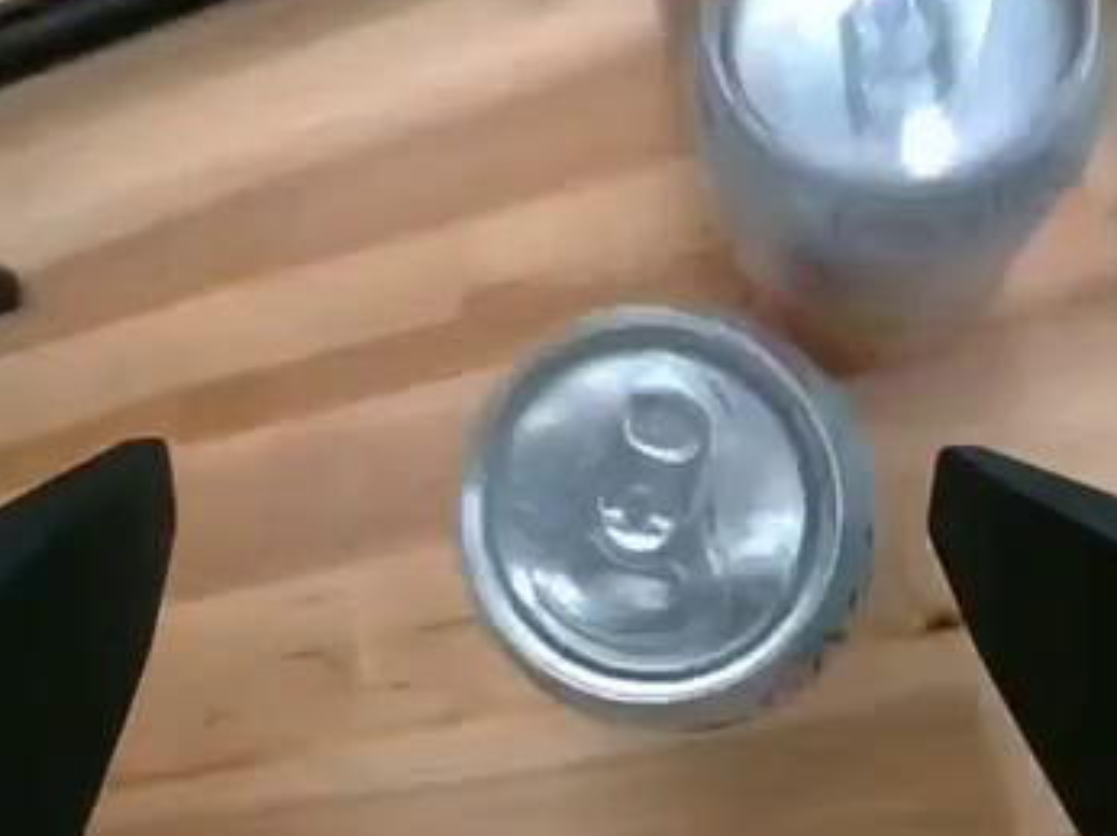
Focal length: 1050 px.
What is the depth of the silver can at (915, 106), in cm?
15.1
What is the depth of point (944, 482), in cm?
10.6
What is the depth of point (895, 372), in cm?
25.7
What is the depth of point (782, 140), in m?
0.153
